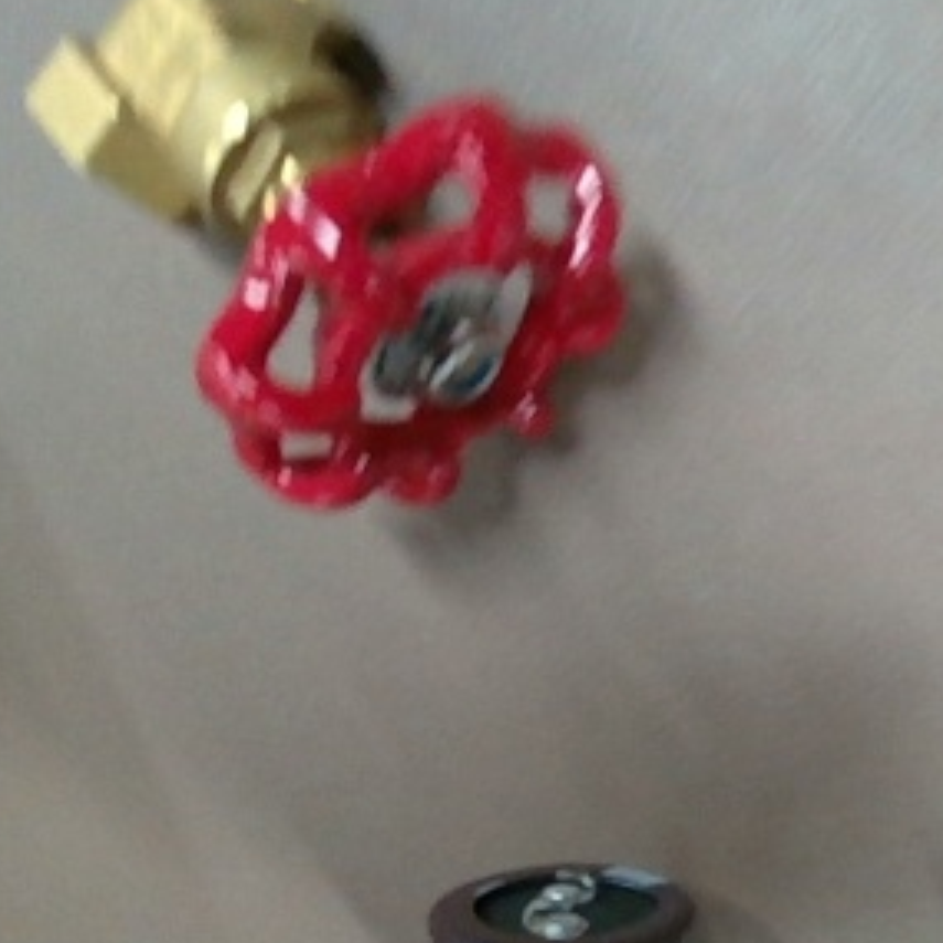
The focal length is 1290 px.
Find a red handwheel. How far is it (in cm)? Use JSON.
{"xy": [441, 322], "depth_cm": 13.4}
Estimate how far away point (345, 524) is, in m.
0.177
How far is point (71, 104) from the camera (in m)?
0.152
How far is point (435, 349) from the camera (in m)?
0.136
